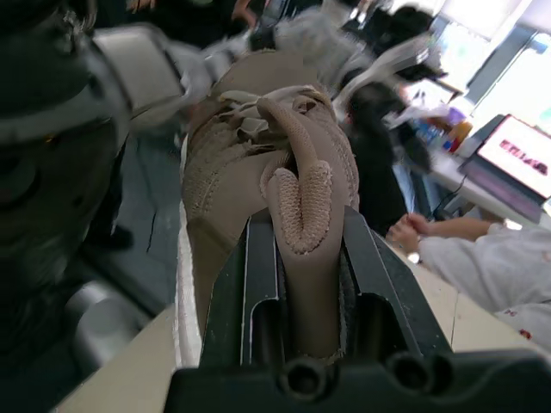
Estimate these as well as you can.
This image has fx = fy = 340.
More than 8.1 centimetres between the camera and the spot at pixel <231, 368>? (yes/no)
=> no
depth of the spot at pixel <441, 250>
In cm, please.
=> 95.1 centimetres
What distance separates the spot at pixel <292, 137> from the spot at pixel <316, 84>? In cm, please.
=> 10.2 centimetres
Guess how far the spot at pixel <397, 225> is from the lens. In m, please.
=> 1.029 metres
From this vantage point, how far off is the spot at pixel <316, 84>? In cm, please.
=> 18.4 centimetres
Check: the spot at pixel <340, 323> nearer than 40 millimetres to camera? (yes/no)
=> no
